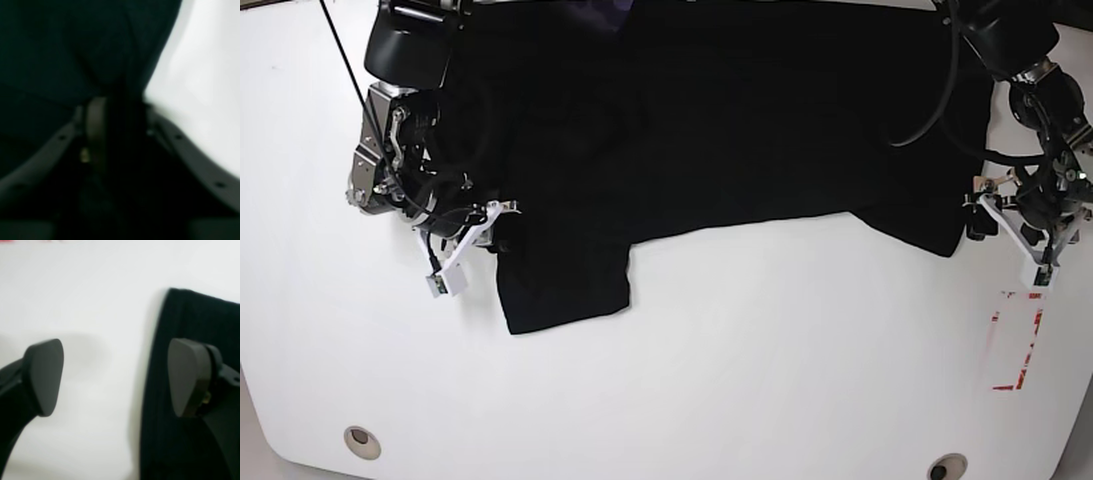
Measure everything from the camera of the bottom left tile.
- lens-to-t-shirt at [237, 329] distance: 154 mm
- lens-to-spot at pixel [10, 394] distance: 69 mm
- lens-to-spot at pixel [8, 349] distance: 175 mm
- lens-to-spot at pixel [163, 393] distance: 159 mm
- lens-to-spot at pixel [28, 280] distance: 171 mm
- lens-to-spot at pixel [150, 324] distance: 161 mm
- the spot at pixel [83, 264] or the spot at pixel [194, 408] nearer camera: the spot at pixel [194, 408]
